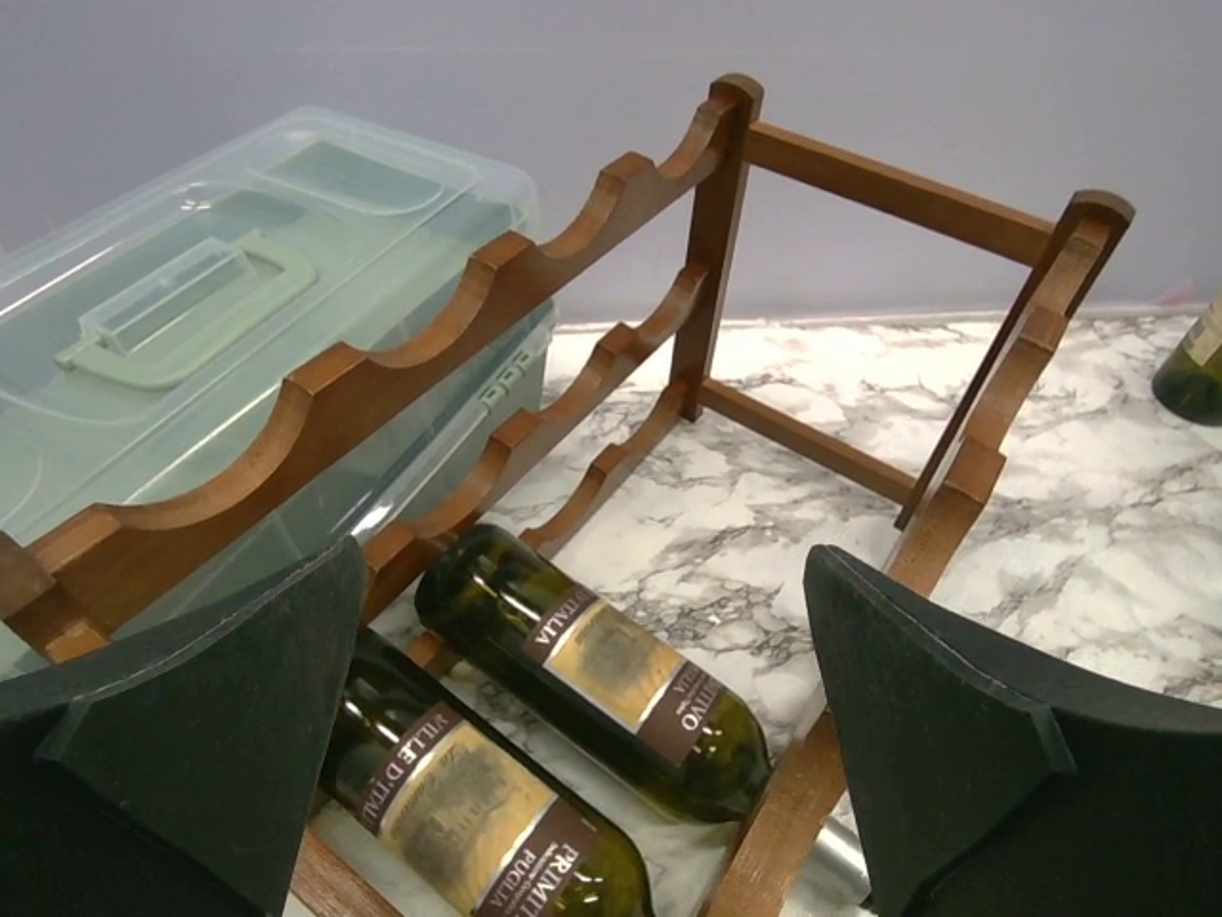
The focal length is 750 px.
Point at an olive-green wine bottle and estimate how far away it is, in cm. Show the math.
Pixel: (642, 707)
Edge pixels: (559, 730), (637, 626)
Span in pixels = √((637 − 559)² + (730 − 626)²) = 130 px
Actual span ≈ 6.8 cm
Depth = focal length × actual span / span in pixels = 750 × 6.8 / 130 = 39.2 cm
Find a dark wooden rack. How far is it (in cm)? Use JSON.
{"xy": [96, 572], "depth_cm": 21.3}
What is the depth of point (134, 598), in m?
0.23
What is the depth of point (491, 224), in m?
0.44
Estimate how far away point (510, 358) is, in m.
0.49
